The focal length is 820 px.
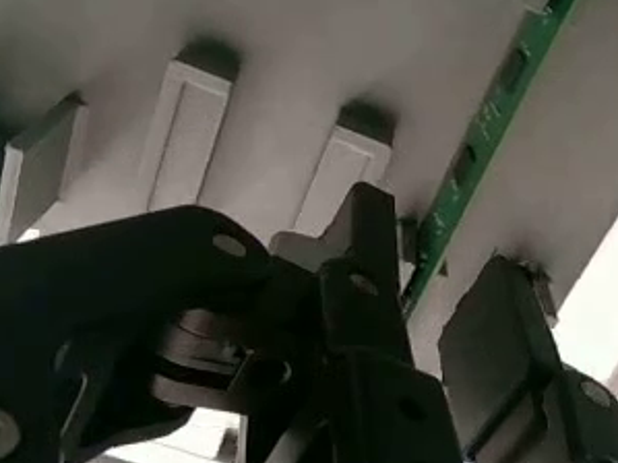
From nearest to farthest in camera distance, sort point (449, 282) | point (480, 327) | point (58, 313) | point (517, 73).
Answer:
point (58, 313), point (480, 327), point (517, 73), point (449, 282)

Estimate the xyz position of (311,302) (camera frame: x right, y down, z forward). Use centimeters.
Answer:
(0.0, 1.0, 11.6)

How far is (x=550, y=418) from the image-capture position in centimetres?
11.4

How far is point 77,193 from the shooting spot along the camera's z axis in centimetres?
26.0

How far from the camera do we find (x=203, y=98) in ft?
0.761

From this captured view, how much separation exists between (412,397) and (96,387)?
0.121 feet

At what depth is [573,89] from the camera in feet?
0.747

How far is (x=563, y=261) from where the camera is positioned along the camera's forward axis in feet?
0.828

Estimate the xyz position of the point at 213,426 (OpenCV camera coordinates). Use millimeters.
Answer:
(-36, 74, 308)

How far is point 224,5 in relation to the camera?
0.230 metres

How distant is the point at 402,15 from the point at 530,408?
13.4 cm

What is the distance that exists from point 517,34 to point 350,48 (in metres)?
0.046

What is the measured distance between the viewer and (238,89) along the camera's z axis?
0.239m

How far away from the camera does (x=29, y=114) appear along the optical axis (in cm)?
25.0

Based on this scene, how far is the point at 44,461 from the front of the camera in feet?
0.234

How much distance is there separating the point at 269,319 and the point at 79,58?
0.507 feet

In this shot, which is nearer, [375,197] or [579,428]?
[579,428]

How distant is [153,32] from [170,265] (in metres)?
0.145

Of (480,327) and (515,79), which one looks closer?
(480,327)

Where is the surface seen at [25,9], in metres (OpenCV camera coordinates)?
(-0.077, -0.060, 0.237)

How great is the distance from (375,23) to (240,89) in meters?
0.042

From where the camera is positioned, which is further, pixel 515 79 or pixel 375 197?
pixel 515 79

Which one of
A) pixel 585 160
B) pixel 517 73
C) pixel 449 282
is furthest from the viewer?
pixel 449 282
